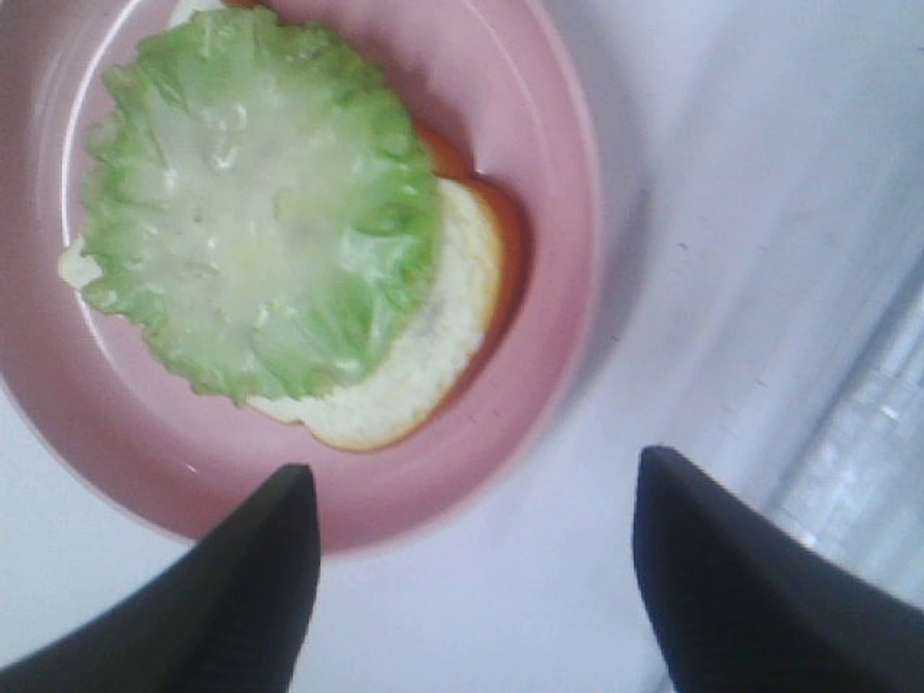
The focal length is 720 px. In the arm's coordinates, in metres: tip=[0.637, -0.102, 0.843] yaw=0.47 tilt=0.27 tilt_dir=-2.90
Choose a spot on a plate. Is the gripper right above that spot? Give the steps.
Plate: pixel (482, 68)
Where the gripper would land: (541, 332)
Error right in the image ≈ -0.021 m
Error up in the image ≈ 0.073 m
Image right, in the arm's axes = (cos(yaw), sin(yaw)) = (cos(0.47), sin(0.47)) = (0.892, 0.453)
Image up, in the arm's axes = (-sin(yaw), cos(yaw)) = (-0.453, 0.892)
Move = error right * image right + error up * image up = -0.021 * (0.892, 0.453) + 0.073 * (-0.453, 0.892) = (-0.052, 0.056) m
Goal = tip + move = (0.637, -0.102) + (-0.052, 0.056) = (0.585, -0.046) m
Distance to move = sqrt((-0.052)^2 + 0.056^2) = 0.076 m
Lined up (within 0.02 m)? 0.076 >= 0.02, so no
